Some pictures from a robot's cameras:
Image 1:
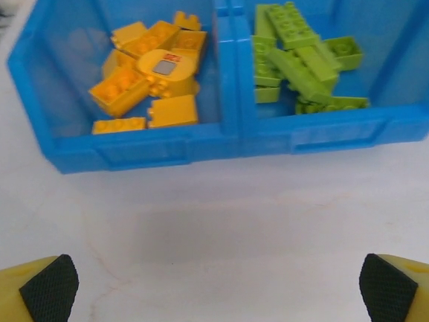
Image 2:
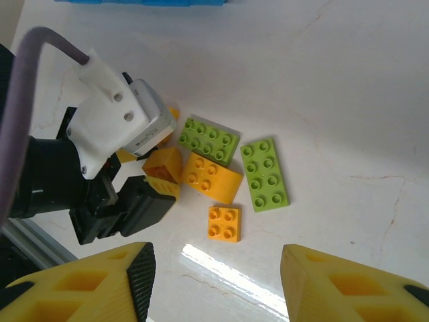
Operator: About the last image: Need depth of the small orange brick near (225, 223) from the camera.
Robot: Roughly 0.253 meters from the viewpoint.
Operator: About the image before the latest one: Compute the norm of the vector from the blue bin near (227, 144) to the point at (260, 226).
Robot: Just about 0.071 meters.
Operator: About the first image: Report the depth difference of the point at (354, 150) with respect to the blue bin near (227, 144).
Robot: It's 0.042 meters deeper.
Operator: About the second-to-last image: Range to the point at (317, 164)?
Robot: 0.261 meters, roughly.
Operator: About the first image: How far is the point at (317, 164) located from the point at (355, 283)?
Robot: I'd say 0.101 meters.
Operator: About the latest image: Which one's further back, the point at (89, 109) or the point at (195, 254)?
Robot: The point at (195, 254).
